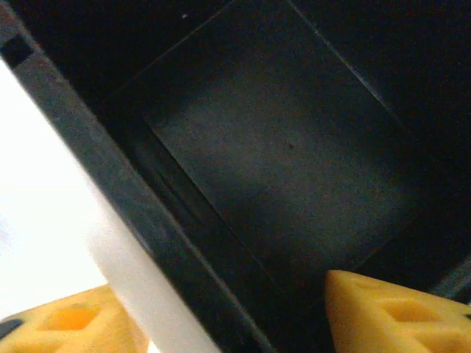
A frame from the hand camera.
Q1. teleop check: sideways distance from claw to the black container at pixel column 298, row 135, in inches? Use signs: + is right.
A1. +1

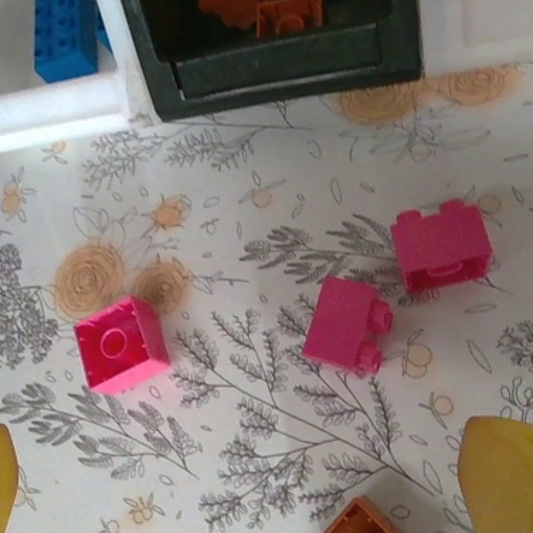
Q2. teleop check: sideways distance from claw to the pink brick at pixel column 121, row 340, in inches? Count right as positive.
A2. -2

